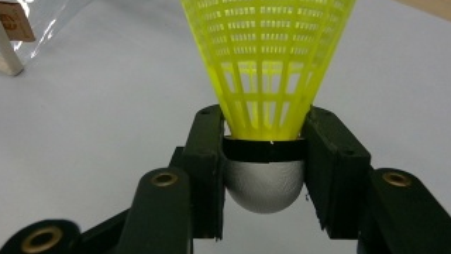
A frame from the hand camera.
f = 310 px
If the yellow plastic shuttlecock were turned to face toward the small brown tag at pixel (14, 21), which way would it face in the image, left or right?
left

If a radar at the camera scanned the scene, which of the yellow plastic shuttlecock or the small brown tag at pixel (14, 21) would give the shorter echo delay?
the yellow plastic shuttlecock

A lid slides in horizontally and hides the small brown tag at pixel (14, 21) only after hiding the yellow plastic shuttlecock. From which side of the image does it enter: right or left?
right

